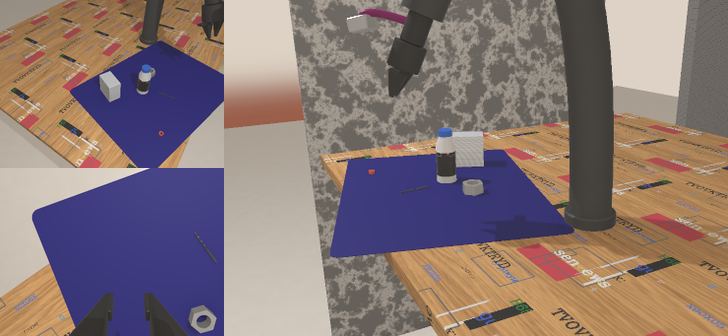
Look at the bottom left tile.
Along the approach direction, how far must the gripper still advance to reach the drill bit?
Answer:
about 0.190 metres
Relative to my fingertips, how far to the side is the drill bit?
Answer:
right by 0.129 metres
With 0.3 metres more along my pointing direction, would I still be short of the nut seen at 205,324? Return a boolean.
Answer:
false
